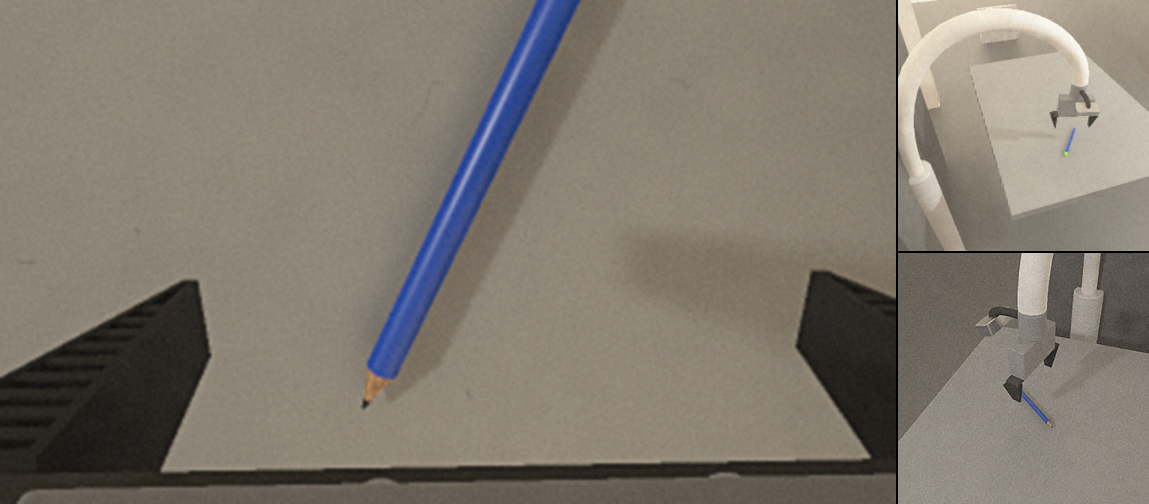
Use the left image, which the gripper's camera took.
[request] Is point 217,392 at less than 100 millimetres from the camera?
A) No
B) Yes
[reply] A) No
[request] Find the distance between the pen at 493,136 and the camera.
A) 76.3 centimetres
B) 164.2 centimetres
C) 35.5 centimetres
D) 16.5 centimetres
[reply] D) 16.5 centimetres
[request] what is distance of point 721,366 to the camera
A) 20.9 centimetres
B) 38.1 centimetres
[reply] A) 20.9 centimetres
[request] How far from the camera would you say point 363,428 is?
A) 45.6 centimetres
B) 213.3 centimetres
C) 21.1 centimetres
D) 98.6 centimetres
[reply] C) 21.1 centimetres
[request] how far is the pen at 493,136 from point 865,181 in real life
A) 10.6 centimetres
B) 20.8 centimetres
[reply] A) 10.6 centimetres
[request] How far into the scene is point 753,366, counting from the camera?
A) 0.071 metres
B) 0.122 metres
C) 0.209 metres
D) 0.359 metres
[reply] C) 0.209 metres
